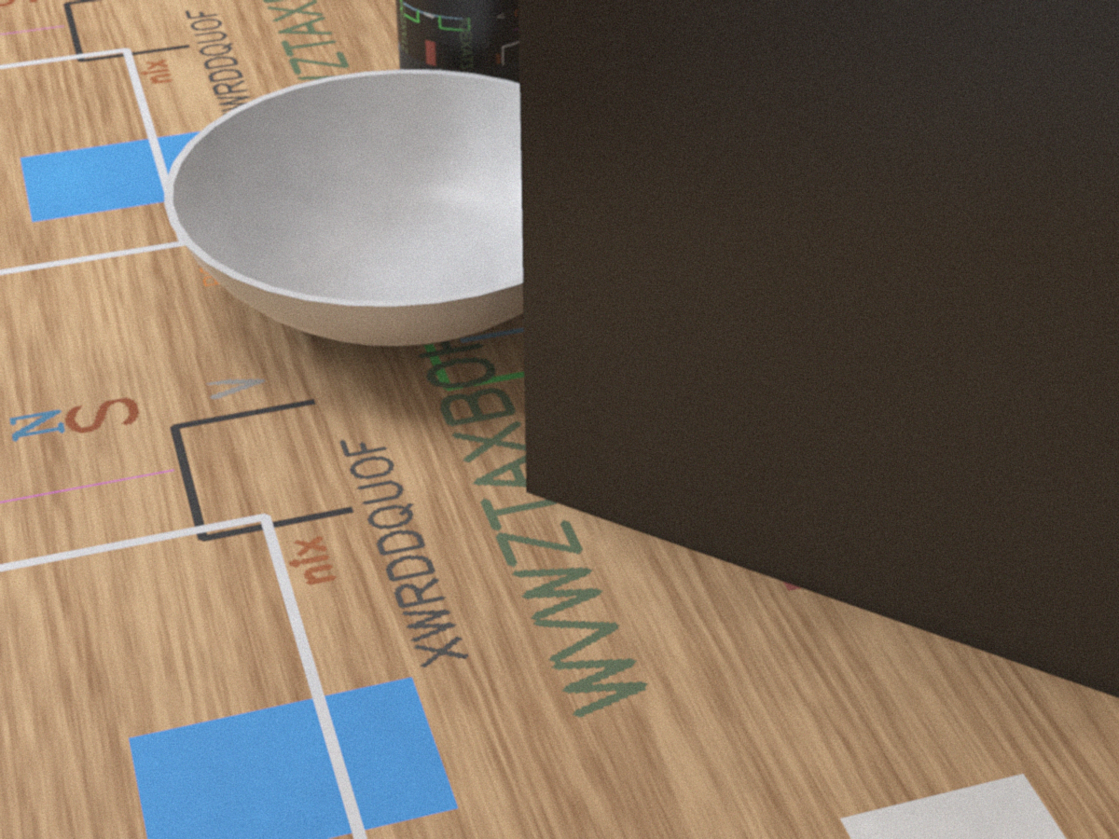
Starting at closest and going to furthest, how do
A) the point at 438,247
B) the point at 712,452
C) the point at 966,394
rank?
the point at 966,394 → the point at 712,452 → the point at 438,247

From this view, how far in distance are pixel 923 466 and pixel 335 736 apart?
18.3cm

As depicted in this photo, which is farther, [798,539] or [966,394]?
[798,539]

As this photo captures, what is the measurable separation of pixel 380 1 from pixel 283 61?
0.237ft

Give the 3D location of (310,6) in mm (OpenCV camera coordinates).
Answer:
(-117, -193, 938)

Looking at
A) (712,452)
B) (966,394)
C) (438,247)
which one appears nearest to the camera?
(966,394)

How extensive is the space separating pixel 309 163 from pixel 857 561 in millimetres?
298

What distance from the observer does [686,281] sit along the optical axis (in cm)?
57.2

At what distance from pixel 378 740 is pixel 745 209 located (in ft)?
0.593

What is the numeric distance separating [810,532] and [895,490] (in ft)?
0.116

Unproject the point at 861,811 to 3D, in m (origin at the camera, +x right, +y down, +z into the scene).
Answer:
(0.082, 0.106, 0.544)

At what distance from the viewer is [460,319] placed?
67.4 centimetres

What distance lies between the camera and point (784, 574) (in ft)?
2.021

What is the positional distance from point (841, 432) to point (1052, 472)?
6.1 centimetres

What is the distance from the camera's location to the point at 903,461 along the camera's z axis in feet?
1.867

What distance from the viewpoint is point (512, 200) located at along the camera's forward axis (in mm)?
776

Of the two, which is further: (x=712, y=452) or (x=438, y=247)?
(x=438, y=247)

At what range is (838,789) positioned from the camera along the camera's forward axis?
550 millimetres

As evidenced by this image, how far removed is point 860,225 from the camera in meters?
0.533

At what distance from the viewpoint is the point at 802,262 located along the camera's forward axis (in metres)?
0.549

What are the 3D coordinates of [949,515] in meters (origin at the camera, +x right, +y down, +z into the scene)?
(0.111, 0.028, 0.572)

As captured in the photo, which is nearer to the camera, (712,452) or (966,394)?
(966,394)

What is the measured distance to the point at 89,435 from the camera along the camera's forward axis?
0.677 meters
